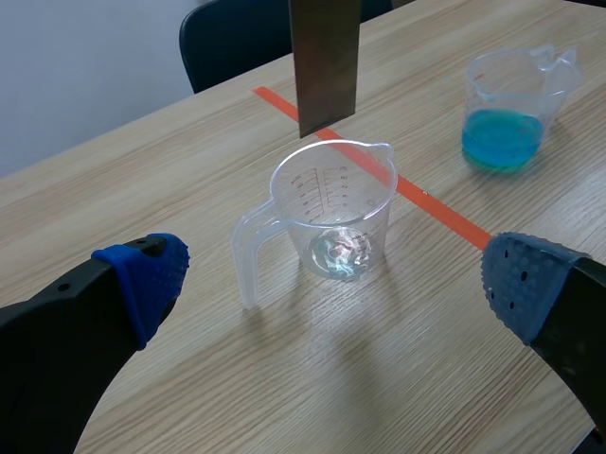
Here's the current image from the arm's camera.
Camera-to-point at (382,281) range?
Its depth is about 12.5 inches.

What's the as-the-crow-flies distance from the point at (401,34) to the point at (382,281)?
I'd say 20.1 inches.

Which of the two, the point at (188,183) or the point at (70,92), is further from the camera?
The point at (70,92) lies farther out.

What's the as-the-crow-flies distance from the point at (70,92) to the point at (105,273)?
Around 37.9 inches.

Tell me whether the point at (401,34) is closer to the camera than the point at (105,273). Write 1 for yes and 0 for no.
0

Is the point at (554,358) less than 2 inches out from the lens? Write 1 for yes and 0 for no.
0

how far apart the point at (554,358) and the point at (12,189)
It's about 23.7 inches.

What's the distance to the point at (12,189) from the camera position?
I'd say 19.0 inches.

